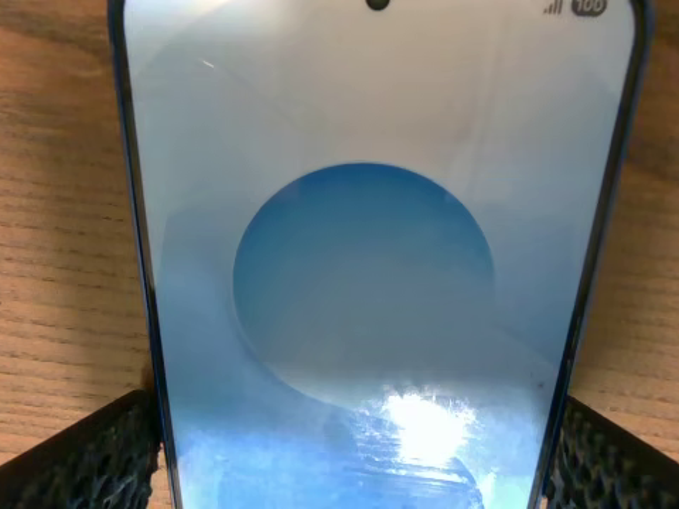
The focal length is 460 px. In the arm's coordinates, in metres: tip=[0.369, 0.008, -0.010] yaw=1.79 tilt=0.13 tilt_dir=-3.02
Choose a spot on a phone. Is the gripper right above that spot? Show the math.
Phone: pixel (375, 140)
Spot straight below the gripper: (348, 417)
Error right in the image ~ 0.003 m
Error up in the image ~ 0.057 m
Image right, in the arm's axes = (cos(yaw), sin(yaw)) = (cos(1.79), sin(1.79)) = (-0.217, 0.976)
Image up, in the arm's axes = (-sin(yaw), cos(yaw)) = (-0.976, -0.217)
Move = error right * image right + error up * image up = 0.003 * (-0.217, 0.976) + 0.057 * (-0.976, -0.217) = (-0.056, -0.009) m
New position = tip + move = (0.369, 0.008) + (-0.056, -0.009) = (0.313, -0.001) m
Distance to move = sqrt((-0.056)**2 + (-0.009)**2) = 0.057 m
Lined up (within 0.02 m)? 0.057 >= 0.02, so no
